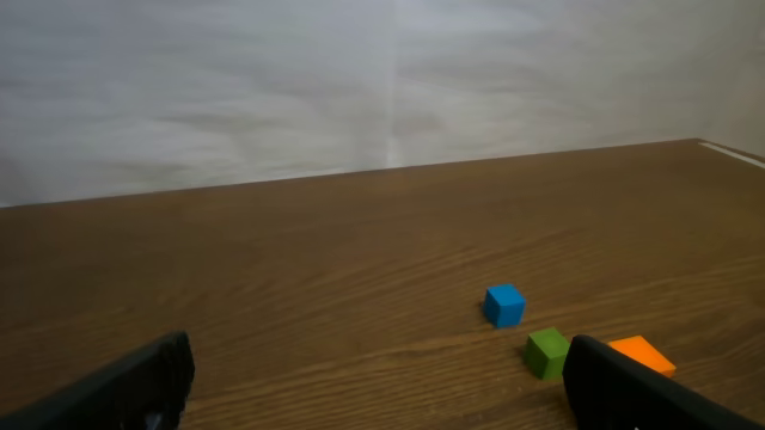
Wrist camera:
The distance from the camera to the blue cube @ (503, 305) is fourteen inches.
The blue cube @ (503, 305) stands one inch high.
